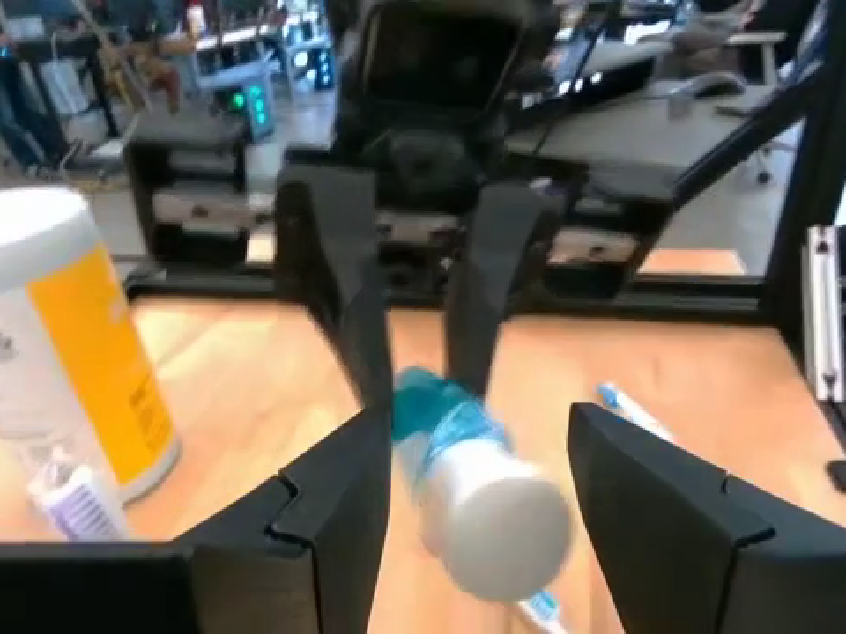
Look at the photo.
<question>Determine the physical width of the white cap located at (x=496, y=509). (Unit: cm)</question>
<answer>Roughly 2.8 cm.</answer>
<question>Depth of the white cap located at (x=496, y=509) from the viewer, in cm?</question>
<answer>Roughly 9.0 cm.</answer>
